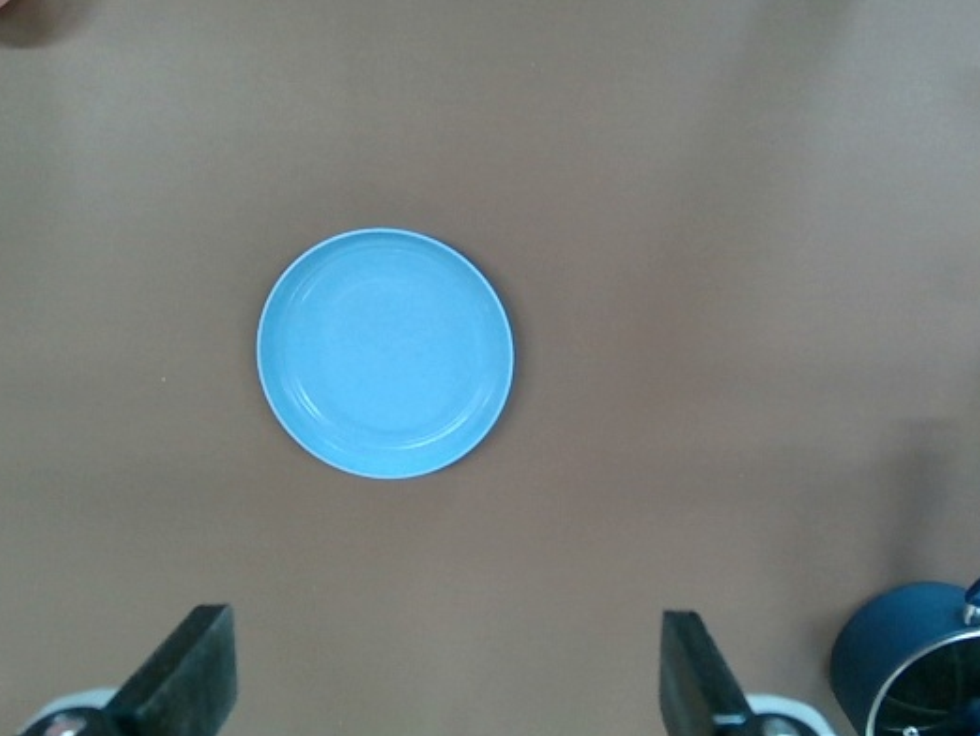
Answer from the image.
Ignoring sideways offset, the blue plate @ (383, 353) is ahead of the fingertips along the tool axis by 42.9 centimetres.
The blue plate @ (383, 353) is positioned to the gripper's left.
